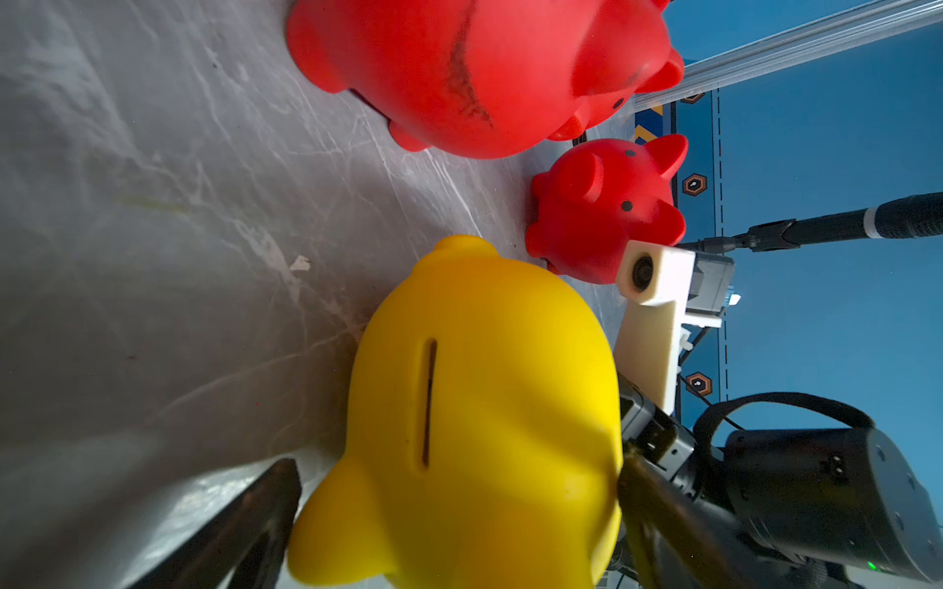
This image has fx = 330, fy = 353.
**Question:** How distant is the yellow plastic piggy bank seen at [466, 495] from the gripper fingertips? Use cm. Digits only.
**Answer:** 1.7

